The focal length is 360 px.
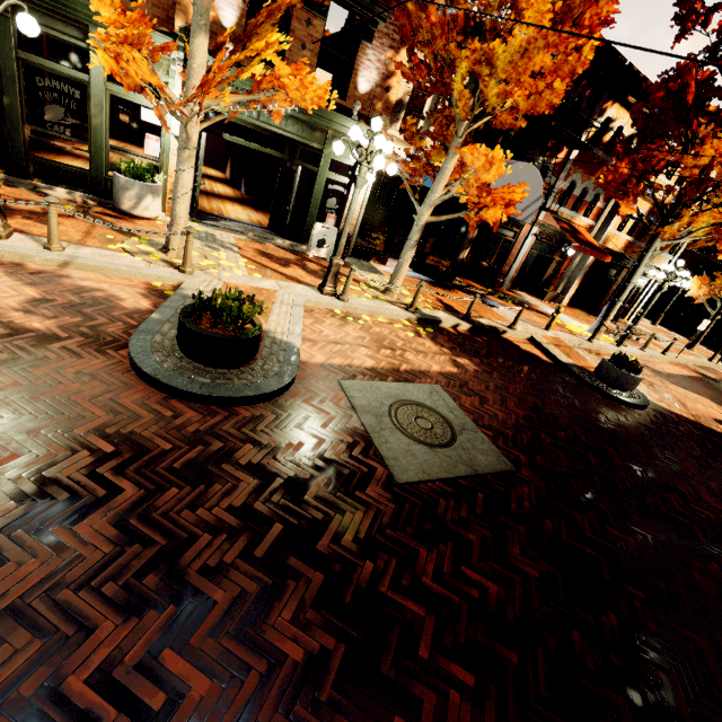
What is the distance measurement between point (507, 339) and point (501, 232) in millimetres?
7977

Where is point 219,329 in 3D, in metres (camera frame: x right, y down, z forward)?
(-1.79, -0.39, 4.57)

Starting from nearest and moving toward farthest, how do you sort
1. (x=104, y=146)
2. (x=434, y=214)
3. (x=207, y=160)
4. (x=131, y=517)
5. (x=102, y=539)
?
(x=102, y=539), (x=131, y=517), (x=104, y=146), (x=434, y=214), (x=207, y=160)

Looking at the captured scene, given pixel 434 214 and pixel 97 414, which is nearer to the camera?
pixel 97 414

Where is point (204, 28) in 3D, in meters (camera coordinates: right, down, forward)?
(-2.50, -5.31, 5.77)

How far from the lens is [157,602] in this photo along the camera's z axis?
244 cm

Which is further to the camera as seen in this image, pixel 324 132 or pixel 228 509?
pixel 324 132

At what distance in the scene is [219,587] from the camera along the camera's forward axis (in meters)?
2.64

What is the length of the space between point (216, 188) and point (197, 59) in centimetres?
1088

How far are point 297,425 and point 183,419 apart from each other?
4.16 feet

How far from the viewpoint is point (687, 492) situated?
20.4ft

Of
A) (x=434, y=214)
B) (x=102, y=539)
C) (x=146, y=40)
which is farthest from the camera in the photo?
(x=434, y=214)

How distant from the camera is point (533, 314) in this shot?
1491cm

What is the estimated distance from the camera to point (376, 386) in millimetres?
5859

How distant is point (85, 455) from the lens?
10.5 feet

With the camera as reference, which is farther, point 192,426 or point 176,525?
point 192,426

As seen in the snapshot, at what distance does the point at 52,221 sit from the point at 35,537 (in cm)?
552

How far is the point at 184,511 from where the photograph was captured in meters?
3.04

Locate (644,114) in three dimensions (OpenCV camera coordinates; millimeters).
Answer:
(9634, -8370, 12258)

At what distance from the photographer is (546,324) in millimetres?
12898

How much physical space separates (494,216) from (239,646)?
8261 millimetres

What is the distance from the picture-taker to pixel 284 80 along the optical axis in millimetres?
6000

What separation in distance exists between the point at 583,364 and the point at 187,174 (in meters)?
11.2
